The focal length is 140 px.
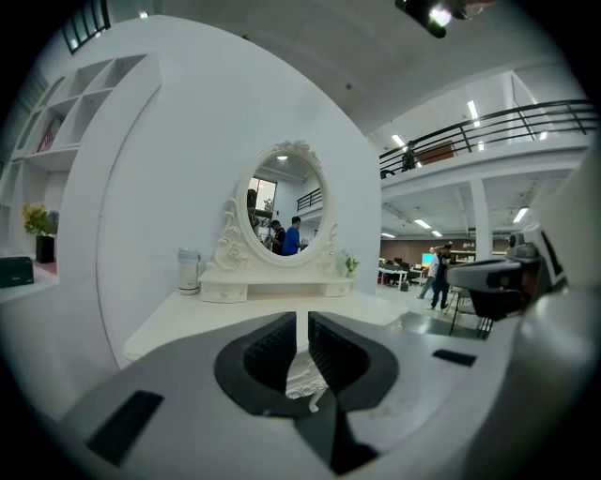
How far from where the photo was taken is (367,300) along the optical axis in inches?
26.97

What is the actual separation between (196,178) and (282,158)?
17.80 inches

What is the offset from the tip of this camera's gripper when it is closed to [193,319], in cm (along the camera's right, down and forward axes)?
(-31.9, 17.1, 20.5)

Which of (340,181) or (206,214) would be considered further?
(340,181)

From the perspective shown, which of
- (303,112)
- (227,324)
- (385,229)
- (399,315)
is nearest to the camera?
(227,324)

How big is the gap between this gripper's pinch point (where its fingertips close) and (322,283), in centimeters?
63.4

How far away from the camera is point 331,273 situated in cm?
82.8

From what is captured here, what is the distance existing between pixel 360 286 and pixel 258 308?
78.6 centimetres

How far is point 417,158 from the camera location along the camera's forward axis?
96.36 inches

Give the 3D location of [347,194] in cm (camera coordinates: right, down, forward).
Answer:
(31.9, -32.9, 94.0)

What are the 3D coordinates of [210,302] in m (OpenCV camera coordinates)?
(-0.339, 0.227, 0.445)

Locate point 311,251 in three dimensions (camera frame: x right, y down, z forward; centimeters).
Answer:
(4.8, 5.8, 77.4)

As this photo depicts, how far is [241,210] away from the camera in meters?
0.599

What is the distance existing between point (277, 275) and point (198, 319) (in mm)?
384

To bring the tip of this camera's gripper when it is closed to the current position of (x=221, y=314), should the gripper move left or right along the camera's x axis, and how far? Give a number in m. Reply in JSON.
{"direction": "left", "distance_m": 0.266}

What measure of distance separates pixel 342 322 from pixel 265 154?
0.779 m

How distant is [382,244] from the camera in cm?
540.1

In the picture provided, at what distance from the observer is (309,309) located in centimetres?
53.1

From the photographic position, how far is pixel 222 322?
1.113ft

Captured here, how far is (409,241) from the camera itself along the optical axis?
201.40 inches

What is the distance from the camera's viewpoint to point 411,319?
1927 millimetres

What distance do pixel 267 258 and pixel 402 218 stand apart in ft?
16.228

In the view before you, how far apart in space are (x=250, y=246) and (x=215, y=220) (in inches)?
7.78

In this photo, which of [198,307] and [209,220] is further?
[209,220]

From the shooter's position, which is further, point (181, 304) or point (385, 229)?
point (385, 229)

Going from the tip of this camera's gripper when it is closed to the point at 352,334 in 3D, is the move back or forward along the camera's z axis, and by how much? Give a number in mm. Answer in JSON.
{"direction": "back", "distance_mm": 41}

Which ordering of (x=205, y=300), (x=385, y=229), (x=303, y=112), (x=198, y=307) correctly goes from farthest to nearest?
(x=385, y=229) → (x=303, y=112) → (x=205, y=300) → (x=198, y=307)
